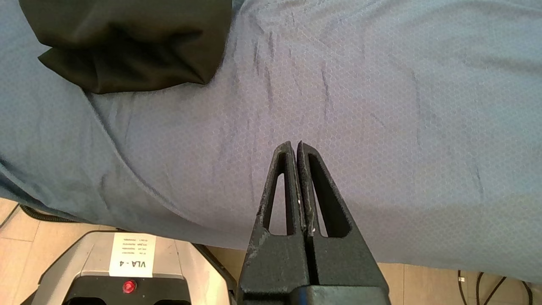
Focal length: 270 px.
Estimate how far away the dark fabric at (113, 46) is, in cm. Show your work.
True size ~ 20.2 cm
Edges: (52, 46), (224, 46)
Size in the image = 224 - 52 = 172 px
Depth = focal length * true size / size in the image = 270 * 20.2 / 172 = 31.7 cm
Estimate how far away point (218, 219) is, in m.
0.374
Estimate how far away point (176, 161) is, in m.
0.356
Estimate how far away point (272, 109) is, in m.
0.362
